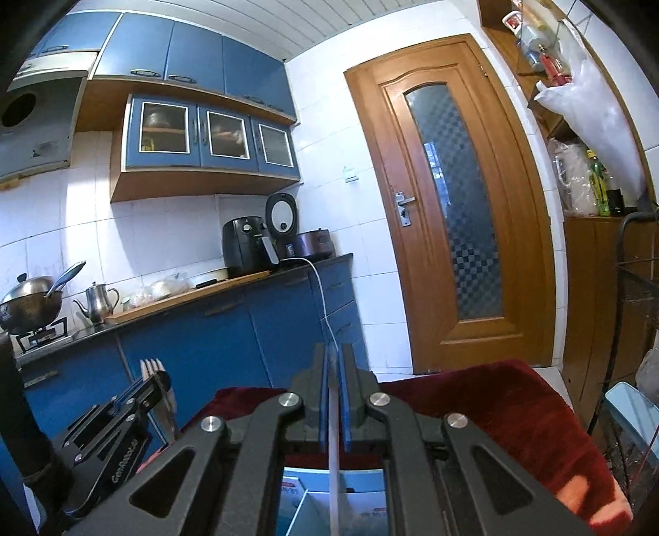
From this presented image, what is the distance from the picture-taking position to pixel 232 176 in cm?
112.0

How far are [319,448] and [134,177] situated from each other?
110.8cm

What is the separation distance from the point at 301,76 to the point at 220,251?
1.351 meters

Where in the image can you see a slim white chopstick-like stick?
(334,466)

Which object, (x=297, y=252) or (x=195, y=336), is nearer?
(x=195, y=336)

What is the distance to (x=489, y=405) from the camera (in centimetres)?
25.4

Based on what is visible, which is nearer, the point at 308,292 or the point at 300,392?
the point at 300,392

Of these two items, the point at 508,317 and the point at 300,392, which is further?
the point at 508,317

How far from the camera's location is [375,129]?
1182mm

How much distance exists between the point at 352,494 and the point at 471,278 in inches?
49.26

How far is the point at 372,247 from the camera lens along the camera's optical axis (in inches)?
54.93

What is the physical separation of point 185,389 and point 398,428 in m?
0.748

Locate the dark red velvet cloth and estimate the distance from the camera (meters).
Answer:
(474, 396), 0.285 meters

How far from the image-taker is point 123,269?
0.849 metres

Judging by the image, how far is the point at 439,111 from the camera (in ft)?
3.249

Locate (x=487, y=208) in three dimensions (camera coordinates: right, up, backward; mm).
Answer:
(766, 381, -1018)

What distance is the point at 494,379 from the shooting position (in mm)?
300

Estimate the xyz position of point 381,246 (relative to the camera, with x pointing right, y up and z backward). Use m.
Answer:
(0.283, 0.218, -1.369)

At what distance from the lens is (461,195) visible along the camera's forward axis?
107.0cm
